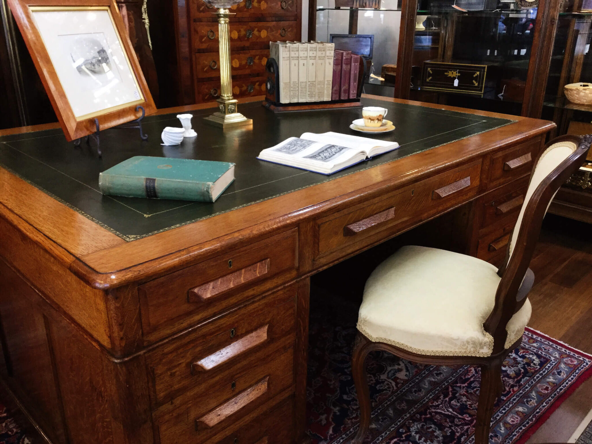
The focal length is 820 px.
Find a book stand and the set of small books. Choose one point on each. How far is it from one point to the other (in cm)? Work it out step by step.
Book stand: at (304, 105), depth ≈ 265.4 cm
Set of small books: at (314, 71), depth ≈ 261.6 cm
Difference in the image plane ≈ 10.9 cm
Depth difference = 265.4 − 261.6 = 3.8 cm
Straight-line distance = √(difference in the image plane² + depth difference²) = √(10.9² + 3.8²) = 11.5 cm
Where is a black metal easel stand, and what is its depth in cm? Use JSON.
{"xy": [119, 127], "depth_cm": 218.8}
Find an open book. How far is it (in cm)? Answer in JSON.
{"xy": [325, 151], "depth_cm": 209.1}
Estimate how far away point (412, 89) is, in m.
3.713
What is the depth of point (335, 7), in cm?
388.1
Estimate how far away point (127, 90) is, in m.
2.225
